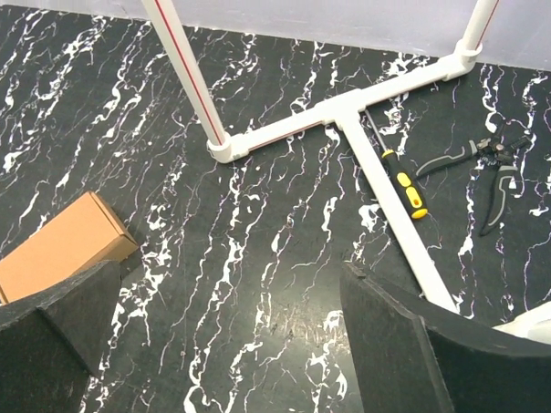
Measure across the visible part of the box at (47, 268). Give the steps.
Physical size: about 18.9 cm
Opposite edges: (3, 302), (116, 217)
Size in the image = sqrt((116 - 3)^2 + (302 - 217)^2) = 141 px
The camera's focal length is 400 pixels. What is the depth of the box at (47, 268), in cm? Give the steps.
Distance = focal length * physical size / size in the image = 400 * 18.9 / 141 = 53.6 cm
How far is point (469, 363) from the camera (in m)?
0.064
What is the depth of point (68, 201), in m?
0.631
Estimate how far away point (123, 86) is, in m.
0.705
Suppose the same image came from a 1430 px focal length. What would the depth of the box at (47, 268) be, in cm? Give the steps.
Distance = focal length * physical size / size in the image = 1430 * 18.9 / 141 = 191.7 cm
